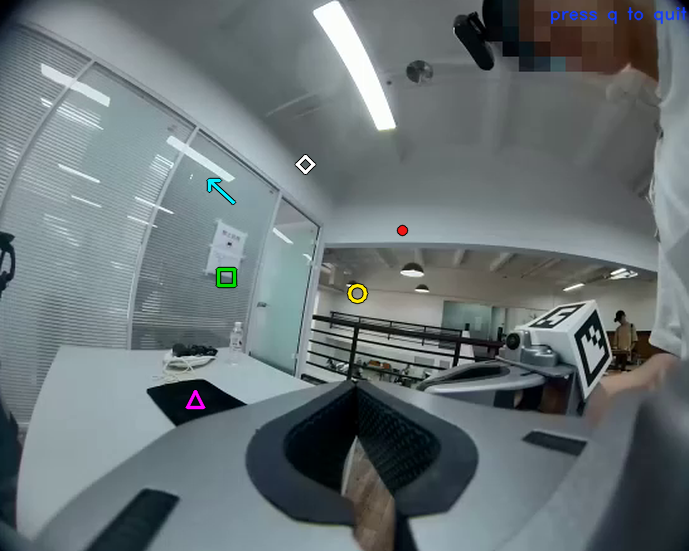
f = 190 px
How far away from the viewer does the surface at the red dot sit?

About 243 cm.

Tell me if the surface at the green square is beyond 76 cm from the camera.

Yes.

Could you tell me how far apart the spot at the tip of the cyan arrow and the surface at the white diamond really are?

About 141 cm.

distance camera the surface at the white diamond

About 241 cm.

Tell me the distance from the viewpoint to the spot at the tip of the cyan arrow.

About 136 cm.

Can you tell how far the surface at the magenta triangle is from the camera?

About 46 cm.

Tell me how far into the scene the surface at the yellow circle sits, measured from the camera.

About 598 cm.

